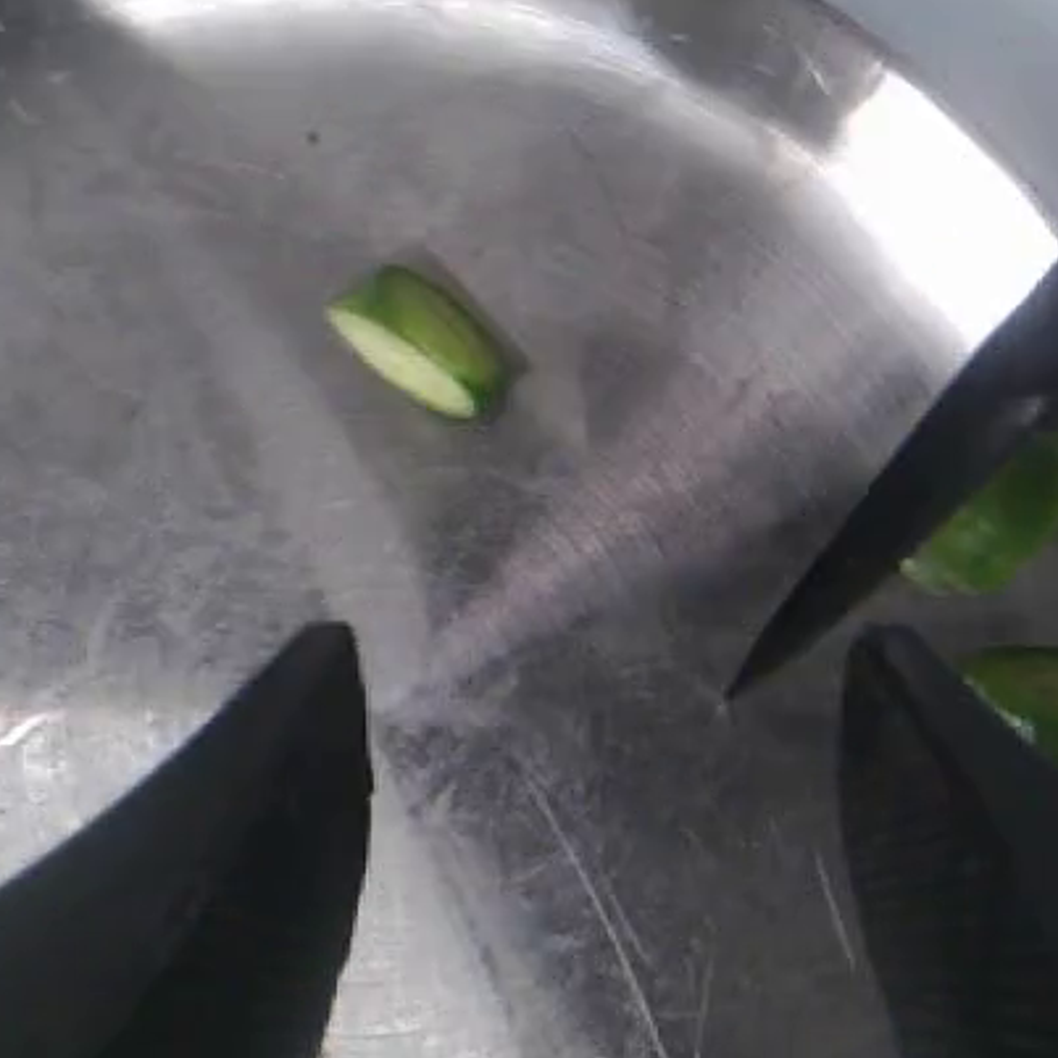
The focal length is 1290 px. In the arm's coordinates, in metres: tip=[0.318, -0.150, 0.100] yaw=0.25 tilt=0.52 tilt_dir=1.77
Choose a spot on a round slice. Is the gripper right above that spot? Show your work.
Round slice: at (398, 319)
Where the gripper would land: (587, 665)
Offset right in the image ≈ -0.028 m
Offset up in the image ≈ 0.049 m
Image right, in the arm's axes = (cos(yaw), sin(yaw)) = (cos(0.25), sin(0.25)) = (0.969, 0.247)
Image up, in the arm's axes = (-sin(yaw), cos(yaw)) = (-0.247, 0.969)
Move = offset right × image right + offset up × image up = -0.028 × (0.969, 0.247) + 0.049 × (-0.247, 0.969) = (-0.039, 0.041) m
New position = tip + move = (0.318, -0.150) + (-0.039, 0.041) = (0.279, -0.109) m
Distance to move = √((-0.039)² + 0.041²) = 0.057 m
Lined up (within 0.02 m)? 0.057 ≥ 0.02, so no
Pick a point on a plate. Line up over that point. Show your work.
Plate: at (77, 451)
Where the gripper would land: (587, 665)
Offset right in the image ≈ -0.077 m
Offset up in the image ≈ 0.032 m
Image right, in the arm's axes = (cos(yaw), sin(yaw)) = (cos(0.25), sin(0.25)) = (0.969, 0.247)
Image up, in the arm's axes = (-sin(yaw), cos(yaw)) = (-0.247, 0.969)
Move = offset right × image right + offset up × image up = -0.077 × (0.969, 0.247) + 0.032 × (-0.247, 0.969) = (-0.083, 0.012) m
New position = tip + move = (0.318, -0.150) + (-0.083, 0.012) = (0.235, -0.138) m
Distance to move = √((-0.083)² + 0.012²) = 0.084 m
Lined up already (within 0.02 m)? 0.084 ≥ 0.02, so no
